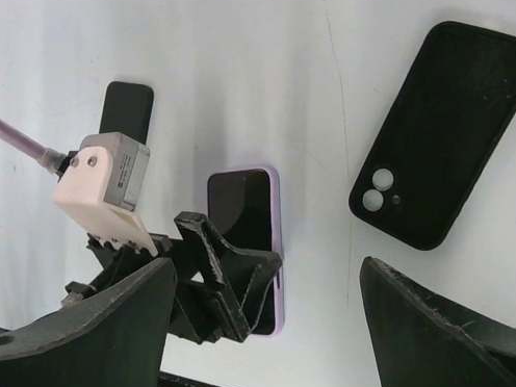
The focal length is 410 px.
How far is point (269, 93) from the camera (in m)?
0.367
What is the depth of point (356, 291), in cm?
32.6
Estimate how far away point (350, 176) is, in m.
0.328
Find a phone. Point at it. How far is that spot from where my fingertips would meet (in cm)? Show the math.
Where the fingertips would meet: at (262, 259), depth ≈ 14.9 cm
Phone: at (471, 74), depth ≈ 27.4 cm
Ahead = object depth - fingertip depth = 27.4 - 14.9 = 12.5 cm
Right of the fingertips ≈ 14.2 cm
Down from the fingertips ≈ -11.1 cm
Straight-line distance = √(ahead² + right² + down²) = √(12.5² + 14.2² + (-11.1)²) = 21.9 cm
